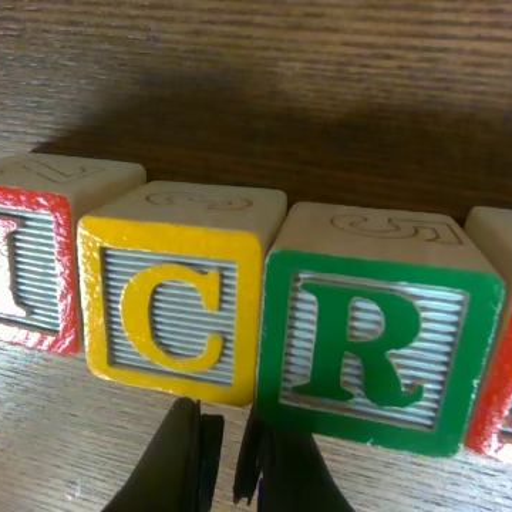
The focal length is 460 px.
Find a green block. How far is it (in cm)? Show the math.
Position in the image: (380, 324)
Opposite edges: (261, 340), (482, 366)
Apparent size = √((482 − 261)² + (366 − 340)²) = 223 px
Physical size ≈ 3.0 cm
Depth = focal length × physical size / apparent size = 460 × 3.0 / 223 = 6.2 cm
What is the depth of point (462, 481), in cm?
10.2
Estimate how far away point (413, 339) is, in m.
0.062
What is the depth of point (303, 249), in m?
0.063
